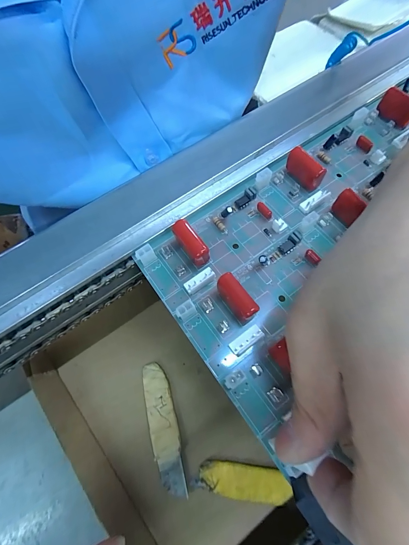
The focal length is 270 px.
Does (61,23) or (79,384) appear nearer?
(61,23)

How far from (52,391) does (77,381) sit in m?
0.021

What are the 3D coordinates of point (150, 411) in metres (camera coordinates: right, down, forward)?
(-0.045, 0.116, 0.222)

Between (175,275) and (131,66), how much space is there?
13.4cm

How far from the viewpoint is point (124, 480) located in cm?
20.6

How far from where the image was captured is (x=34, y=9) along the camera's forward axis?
126 mm

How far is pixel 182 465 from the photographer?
208mm

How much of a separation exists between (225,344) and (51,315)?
0.352 feet

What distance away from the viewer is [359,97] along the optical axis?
21.2 cm

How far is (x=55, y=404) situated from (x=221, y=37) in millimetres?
289

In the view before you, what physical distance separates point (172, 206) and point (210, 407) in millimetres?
169

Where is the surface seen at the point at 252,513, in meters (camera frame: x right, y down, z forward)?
(0.036, 0.180, 0.198)

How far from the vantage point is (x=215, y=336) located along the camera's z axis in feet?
0.497

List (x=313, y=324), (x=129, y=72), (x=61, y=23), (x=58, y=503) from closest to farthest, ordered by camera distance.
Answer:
(x=313, y=324) → (x=61, y=23) → (x=129, y=72) → (x=58, y=503)

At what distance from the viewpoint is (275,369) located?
0.471ft

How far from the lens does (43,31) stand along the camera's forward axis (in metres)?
0.130

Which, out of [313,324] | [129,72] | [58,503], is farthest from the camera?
[58,503]

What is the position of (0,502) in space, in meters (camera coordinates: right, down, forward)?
(-0.159, 0.180, 0.208)

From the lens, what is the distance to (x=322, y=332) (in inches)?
3.24

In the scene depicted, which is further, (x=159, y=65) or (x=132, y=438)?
(x=132, y=438)

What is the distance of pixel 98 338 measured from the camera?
0.888 feet

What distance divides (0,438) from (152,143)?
0.899 ft
